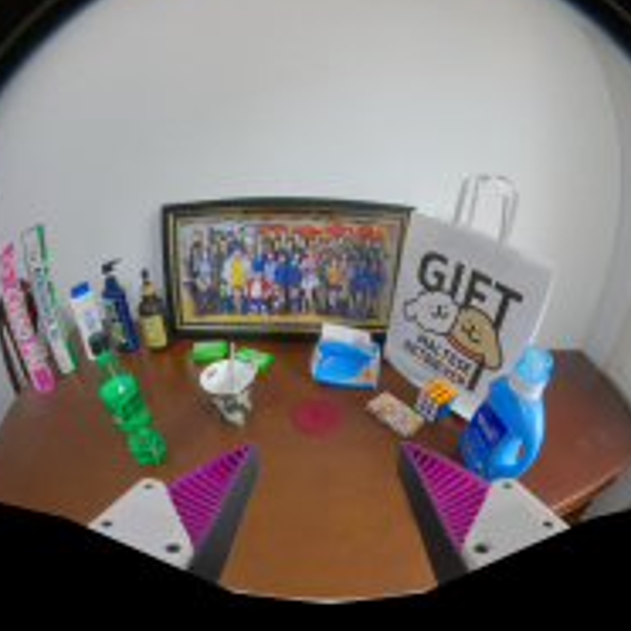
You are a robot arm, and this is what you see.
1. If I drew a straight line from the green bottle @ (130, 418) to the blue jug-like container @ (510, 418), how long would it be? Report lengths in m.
0.546 meters
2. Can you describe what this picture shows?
A gripper with two fingers faces a table holding bottles, a cup, a pack of tissues, a puzzle cube, a paper gift bag and a framed group photo against a pale wall.
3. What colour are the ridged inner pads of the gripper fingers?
The ridged pads are purple.
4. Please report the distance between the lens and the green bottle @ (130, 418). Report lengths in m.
0.344 meters
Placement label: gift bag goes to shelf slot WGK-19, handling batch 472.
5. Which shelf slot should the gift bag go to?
Slot WGK-19
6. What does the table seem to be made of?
Brown wood
